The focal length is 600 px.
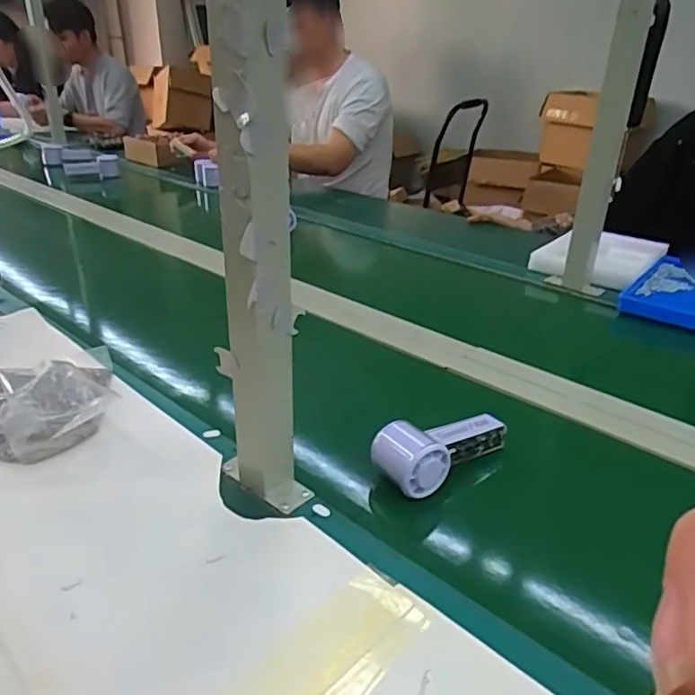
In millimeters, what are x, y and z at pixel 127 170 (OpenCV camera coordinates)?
(-701, -564, 1904)

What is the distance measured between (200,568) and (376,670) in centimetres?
16.5

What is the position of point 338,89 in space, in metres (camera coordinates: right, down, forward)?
(-0.029, -0.796, 1.847)

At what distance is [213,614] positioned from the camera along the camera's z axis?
451mm

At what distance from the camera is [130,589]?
467 mm

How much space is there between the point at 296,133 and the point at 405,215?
2.301 feet

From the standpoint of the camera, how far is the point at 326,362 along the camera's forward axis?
914 mm

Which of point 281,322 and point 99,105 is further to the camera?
point 99,105

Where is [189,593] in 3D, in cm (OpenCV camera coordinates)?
(-12.4, 19.2, 46.8)

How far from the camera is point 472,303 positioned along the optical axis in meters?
1.613

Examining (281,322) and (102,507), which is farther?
(102,507)

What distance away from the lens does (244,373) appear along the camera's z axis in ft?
1.729

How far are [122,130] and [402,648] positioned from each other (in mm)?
2609

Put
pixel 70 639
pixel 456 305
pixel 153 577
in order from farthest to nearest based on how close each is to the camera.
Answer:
pixel 456 305
pixel 153 577
pixel 70 639

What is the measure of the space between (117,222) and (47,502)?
0.973 meters

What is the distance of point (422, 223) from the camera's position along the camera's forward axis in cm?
169.5

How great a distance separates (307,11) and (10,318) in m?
1.781

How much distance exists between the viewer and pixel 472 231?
1.583 meters

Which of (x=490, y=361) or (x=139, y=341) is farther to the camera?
(x=139, y=341)

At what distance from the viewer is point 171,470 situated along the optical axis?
1.949 ft

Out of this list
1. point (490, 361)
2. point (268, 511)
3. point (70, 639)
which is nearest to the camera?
point (70, 639)

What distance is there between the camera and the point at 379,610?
452 mm

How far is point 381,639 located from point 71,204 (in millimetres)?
1410
